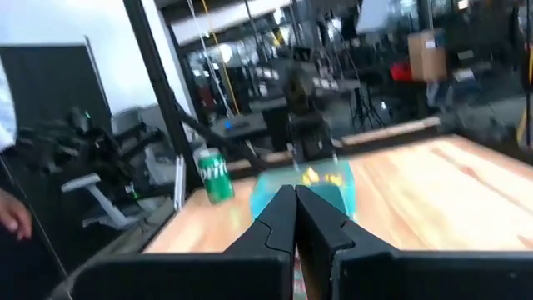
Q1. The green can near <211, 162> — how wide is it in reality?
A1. Around 58 millimetres, I'd say.

